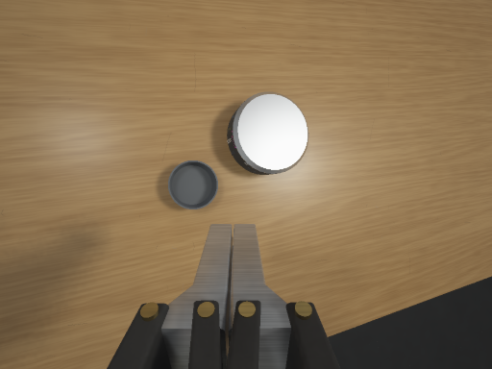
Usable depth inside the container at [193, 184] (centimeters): 1.7 cm
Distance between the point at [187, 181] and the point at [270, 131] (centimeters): 10.0 cm
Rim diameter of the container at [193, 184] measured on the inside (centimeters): 4.6 cm
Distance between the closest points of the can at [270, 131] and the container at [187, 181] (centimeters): 2.9 cm
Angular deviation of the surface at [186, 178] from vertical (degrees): 90°
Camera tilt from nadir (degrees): 17°
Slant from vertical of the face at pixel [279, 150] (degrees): 90°
